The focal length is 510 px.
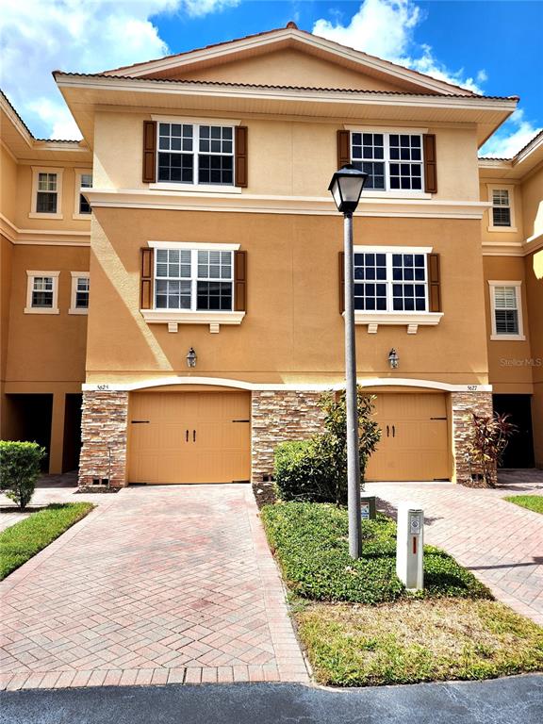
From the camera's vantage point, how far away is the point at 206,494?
11.9 metres

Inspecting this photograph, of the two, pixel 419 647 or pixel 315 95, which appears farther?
pixel 315 95

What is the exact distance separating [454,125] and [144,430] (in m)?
11.9

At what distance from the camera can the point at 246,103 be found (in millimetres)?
13562

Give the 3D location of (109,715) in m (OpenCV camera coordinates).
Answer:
(-1.13, 2.46, 3.58)

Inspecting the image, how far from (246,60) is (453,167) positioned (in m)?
6.45

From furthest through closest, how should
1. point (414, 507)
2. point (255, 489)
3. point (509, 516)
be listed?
1. point (255, 489)
2. point (509, 516)
3. point (414, 507)

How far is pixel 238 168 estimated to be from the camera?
1369 cm

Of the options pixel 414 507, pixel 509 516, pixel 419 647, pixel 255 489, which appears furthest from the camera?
pixel 255 489

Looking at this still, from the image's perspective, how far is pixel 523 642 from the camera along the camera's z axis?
15.0ft

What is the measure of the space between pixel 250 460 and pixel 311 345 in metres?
3.41

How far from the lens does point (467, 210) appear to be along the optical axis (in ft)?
46.5

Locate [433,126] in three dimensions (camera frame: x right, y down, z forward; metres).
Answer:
(4.51, -6.56, 14.34)

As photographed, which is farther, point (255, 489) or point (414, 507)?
point (255, 489)

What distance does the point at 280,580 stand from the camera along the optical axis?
6203mm

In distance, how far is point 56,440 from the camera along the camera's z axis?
15.9 m

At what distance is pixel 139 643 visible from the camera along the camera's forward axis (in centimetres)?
461

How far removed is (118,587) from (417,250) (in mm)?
11334

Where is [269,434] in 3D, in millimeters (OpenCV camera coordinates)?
(-61, 1852, 13195)

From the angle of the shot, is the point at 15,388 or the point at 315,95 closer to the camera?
the point at 315,95

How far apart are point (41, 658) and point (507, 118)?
1592 centimetres

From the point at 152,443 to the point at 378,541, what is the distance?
7.69 m

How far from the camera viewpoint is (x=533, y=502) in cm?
1080
